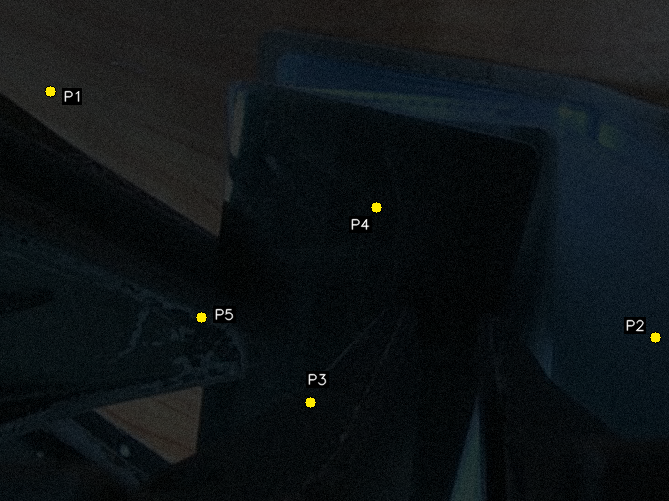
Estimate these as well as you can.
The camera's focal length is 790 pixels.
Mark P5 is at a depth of 14.2 centimeters.
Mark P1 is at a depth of 24.6 centimeters.
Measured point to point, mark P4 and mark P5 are 3.6 centimeters apart.
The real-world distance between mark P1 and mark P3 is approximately 17.9 centimeters.
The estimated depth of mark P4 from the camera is 14.5 centimeters.
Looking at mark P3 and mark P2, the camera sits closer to mark P3.
